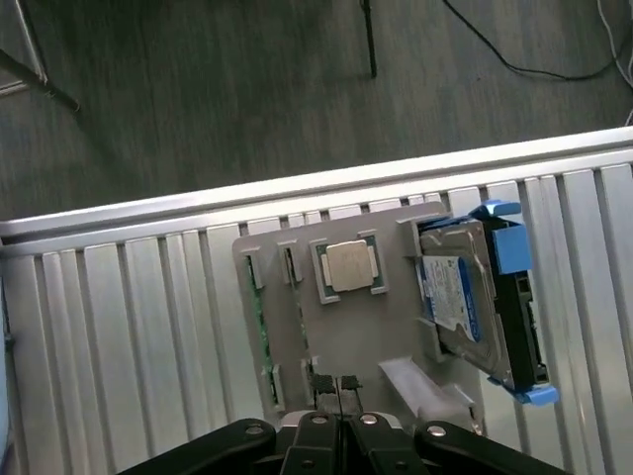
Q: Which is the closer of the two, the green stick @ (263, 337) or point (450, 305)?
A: point (450, 305)
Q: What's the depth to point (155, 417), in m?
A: 0.368 m
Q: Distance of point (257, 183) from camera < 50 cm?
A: yes
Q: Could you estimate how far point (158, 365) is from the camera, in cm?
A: 37.0 cm
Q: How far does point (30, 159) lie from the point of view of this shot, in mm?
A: 1194 mm
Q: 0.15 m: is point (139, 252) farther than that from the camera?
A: yes
